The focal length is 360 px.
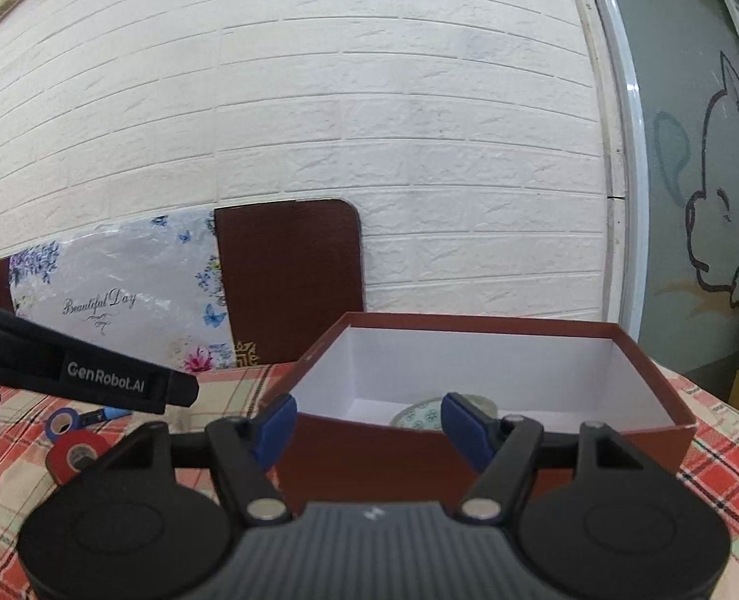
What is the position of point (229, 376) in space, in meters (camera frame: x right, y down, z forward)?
(-0.196, 0.104, 0.471)

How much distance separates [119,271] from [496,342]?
0.533 m

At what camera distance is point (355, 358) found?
36.6 centimetres

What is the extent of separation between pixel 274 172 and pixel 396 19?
0.323 metres

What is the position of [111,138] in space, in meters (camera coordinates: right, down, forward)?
(-0.420, -0.270, 0.440)

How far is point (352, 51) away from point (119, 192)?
423 millimetres

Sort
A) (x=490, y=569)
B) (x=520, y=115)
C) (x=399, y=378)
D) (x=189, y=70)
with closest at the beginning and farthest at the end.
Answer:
(x=490, y=569), (x=399, y=378), (x=189, y=70), (x=520, y=115)

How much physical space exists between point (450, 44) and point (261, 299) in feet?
1.650

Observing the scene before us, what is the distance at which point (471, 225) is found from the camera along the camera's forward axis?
0.538 m

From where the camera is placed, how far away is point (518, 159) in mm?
524

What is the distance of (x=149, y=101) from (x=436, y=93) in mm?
454

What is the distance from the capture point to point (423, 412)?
1.033 feet

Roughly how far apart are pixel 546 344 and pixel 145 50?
71.6cm

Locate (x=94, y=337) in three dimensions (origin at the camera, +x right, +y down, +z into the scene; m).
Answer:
(-0.460, 0.056, 0.477)

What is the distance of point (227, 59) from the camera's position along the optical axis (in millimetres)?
440

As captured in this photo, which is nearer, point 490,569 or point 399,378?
point 490,569

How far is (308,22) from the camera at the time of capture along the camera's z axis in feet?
1.447

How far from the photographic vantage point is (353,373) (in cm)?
37.1

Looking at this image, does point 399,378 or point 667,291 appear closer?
point 399,378

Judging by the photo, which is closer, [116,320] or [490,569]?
[490,569]

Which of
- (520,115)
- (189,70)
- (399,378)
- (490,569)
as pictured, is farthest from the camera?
(520,115)

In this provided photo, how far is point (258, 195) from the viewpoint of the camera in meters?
0.493

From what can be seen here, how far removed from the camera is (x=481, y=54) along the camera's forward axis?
479 mm
